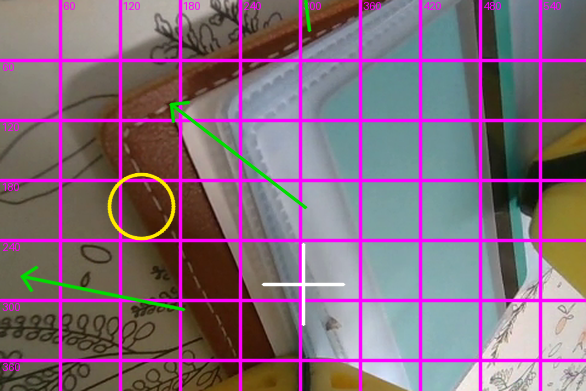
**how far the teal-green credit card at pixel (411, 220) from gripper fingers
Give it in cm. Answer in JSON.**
{"estimate_cm": 3.9}

